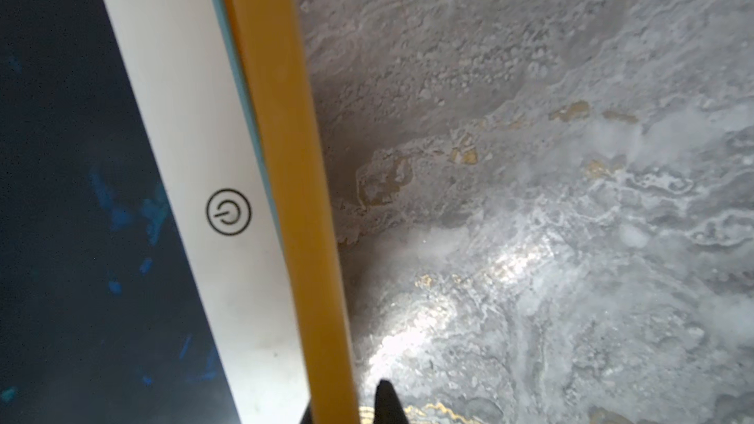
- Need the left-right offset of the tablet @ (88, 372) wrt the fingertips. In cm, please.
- left: 9.3cm
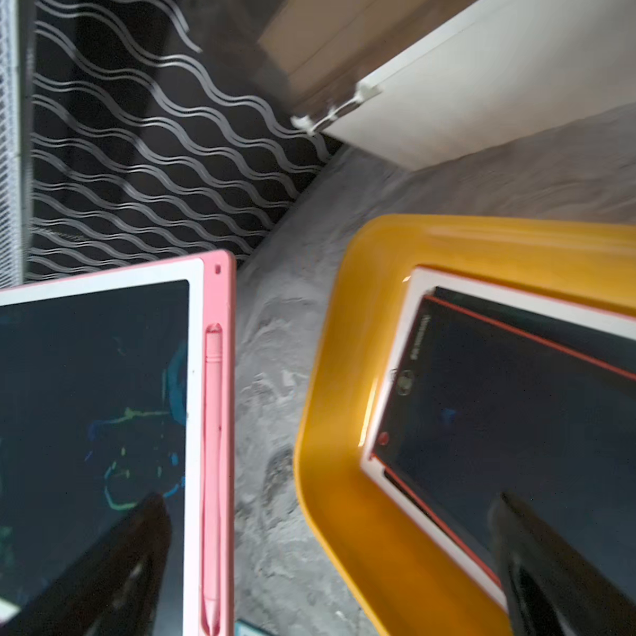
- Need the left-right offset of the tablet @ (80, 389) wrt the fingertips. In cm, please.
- left: 16.2cm
